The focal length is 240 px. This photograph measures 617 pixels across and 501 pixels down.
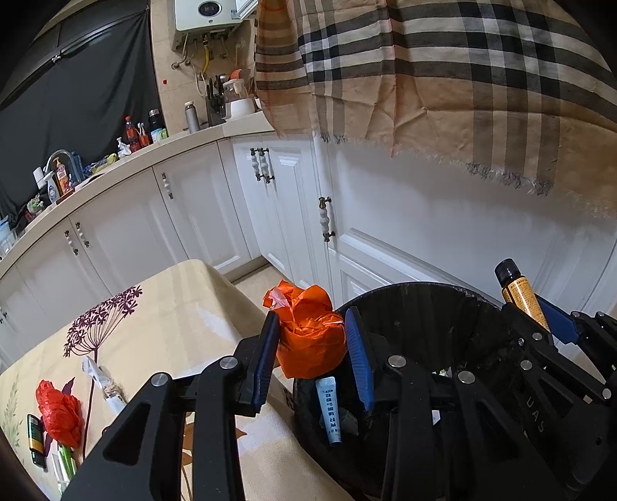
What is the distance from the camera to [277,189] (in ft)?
2.399

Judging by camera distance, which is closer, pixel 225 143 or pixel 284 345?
pixel 284 345

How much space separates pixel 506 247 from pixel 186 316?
406 millimetres

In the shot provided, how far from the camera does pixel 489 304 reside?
24.0 centimetres

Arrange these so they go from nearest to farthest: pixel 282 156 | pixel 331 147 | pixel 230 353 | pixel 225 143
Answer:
pixel 230 353, pixel 331 147, pixel 282 156, pixel 225 143

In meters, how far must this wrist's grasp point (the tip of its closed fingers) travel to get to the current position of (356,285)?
0.507

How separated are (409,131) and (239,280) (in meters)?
1.163

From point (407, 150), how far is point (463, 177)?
0.307 feet

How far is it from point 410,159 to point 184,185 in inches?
34.45

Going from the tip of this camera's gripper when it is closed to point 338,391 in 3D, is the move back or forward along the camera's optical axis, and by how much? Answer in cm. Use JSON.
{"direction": "forward", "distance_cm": 11.8}

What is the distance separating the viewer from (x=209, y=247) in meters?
1.051

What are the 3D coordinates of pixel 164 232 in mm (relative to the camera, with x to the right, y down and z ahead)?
(-637, -112, 877)

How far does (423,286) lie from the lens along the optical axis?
0.296 m

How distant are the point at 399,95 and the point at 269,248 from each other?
923 mm

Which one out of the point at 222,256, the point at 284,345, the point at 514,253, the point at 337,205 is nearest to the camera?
the point at 284,345

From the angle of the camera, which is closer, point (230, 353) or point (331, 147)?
point (230, 353)

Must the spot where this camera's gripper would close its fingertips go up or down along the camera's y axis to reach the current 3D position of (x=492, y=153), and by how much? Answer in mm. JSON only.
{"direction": "up", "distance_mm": 147}

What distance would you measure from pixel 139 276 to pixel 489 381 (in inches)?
47.81

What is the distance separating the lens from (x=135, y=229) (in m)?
0.780

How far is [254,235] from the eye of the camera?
1170 mm

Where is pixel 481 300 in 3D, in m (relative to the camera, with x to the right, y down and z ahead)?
(0.222, 0.055, 0.249)

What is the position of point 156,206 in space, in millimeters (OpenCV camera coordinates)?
(-642, -216, 805)

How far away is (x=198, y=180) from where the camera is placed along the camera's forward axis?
87.7 centimetres

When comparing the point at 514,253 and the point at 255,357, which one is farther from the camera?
the point at 514,253

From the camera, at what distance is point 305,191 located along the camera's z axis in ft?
1.991

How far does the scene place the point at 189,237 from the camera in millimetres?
962

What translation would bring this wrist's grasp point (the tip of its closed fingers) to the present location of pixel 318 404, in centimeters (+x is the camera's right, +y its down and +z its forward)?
(0.8, 13.6, 11.0)
